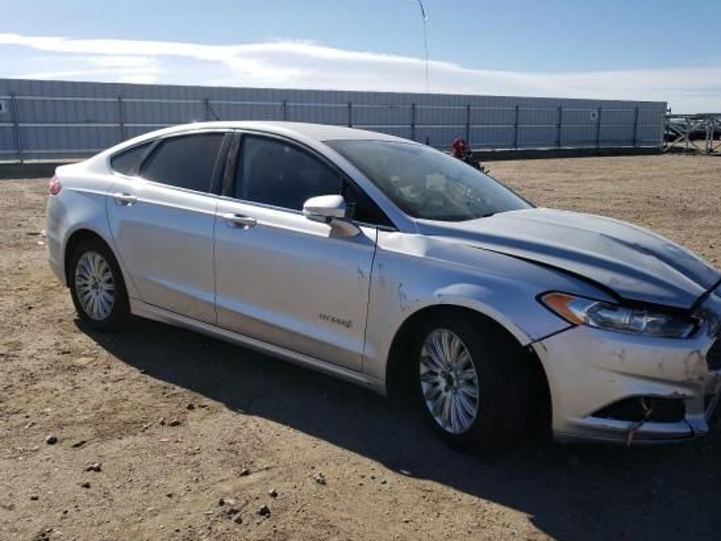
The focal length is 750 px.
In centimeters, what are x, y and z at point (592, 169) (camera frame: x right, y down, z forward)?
(778, -340, 2511)

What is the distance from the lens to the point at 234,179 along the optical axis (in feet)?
15.6

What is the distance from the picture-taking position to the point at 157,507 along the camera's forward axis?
128 inches

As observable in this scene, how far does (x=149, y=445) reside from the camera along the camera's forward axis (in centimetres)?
387

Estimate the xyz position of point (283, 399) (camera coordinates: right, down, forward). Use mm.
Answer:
(-456, 764, 4468)

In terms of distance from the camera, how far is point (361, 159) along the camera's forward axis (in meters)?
4.37

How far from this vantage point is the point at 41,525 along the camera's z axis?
3.11m

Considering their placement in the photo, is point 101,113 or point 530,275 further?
point 101,113

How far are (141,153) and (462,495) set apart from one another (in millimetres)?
3479

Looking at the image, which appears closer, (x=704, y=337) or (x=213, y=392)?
(x=704, y=337)

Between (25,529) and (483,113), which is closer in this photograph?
(25,529)

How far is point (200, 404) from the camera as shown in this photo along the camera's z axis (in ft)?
14.4

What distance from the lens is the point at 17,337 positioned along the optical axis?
5.60 m

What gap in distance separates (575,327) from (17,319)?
4618 mm

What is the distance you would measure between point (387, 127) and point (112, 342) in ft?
80.8

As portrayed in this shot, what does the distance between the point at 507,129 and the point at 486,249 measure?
98.6 feet

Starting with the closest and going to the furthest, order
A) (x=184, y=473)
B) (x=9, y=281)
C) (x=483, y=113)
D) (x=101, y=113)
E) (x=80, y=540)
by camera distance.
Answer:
(x=80, y=540)
(x=184, y=473)
(x=9, y=281)
(x=101, y=113)
(x=483, y=113)

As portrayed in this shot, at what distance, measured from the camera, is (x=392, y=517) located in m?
3.19

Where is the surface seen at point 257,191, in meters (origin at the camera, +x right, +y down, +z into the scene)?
(-0.63, -0.48, 4.64)

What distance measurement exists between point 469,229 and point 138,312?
263 centimetres

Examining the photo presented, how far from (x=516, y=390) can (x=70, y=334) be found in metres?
3.64

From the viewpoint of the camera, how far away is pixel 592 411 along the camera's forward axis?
3342 millimetres

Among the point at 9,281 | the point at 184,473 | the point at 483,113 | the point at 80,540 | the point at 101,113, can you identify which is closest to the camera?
the point at 80,540
